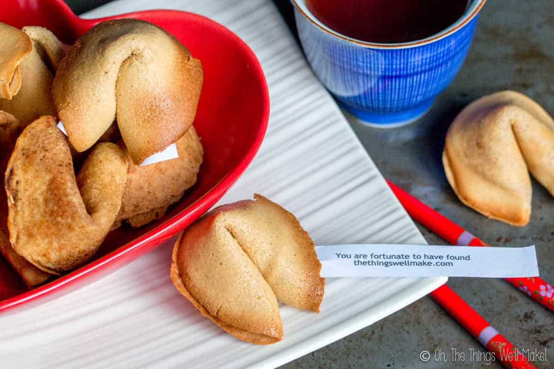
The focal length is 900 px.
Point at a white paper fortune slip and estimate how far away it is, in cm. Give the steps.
Pixel: (426, 261)
Opposite edges: (318, 258), (538, 264)
Apparent size = √((538 - 318)² + (264 - 258)²) = 220 px
Physical size ≈ 9.2 cm
Depth = focal length × physical size / apparent size = 900 × 9.2 / 220 = 37.6 cm
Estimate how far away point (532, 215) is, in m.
0.428
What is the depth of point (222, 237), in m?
0.353
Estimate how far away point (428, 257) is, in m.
0.374
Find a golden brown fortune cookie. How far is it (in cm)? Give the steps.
Pixel: (61, 197)
Opposite edges: (55, 120), (58, 272)
Apparent size = √((58 - 55)² + (272 - 120)²) = 152 px
Physical size ≈ 5.6 cm
Depth = focal length × physical size / apparent size = 900 × 5.6 / 152 = 33.2 cm
